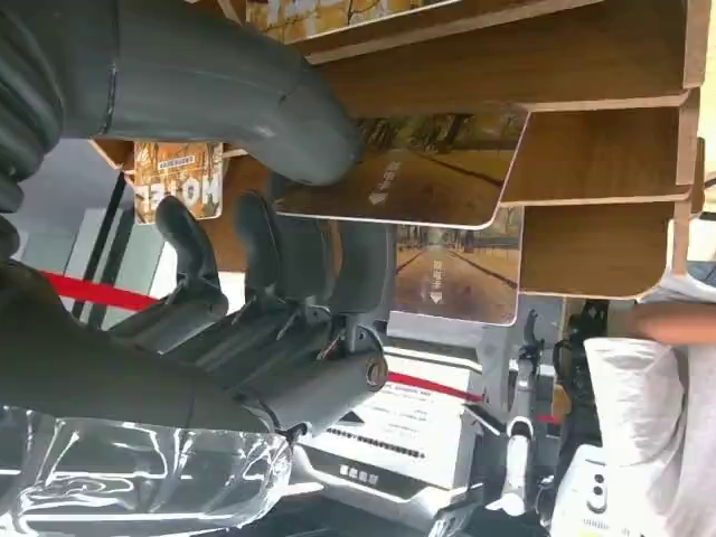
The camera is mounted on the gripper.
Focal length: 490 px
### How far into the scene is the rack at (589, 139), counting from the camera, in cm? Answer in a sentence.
From where the picture was taken, the rack at (589, 139) is about 13.1 centimeters away.

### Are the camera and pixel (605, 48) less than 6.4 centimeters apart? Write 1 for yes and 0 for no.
0

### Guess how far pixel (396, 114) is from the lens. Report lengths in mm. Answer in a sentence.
From the lens, pixel (396, 114) is about 128 millimeters away.

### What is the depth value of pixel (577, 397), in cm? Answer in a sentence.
Pixel (577, 397) sits 189.0 centimeters from the camera.

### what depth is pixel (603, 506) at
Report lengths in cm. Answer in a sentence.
The z-distance from the camera to pixel (603, 506) is 163.8 centimeters.

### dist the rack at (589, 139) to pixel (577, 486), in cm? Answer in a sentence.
The actual distance between the rack at (589, 139) and pixel (577, 486) is close to 188.1 centimeters.

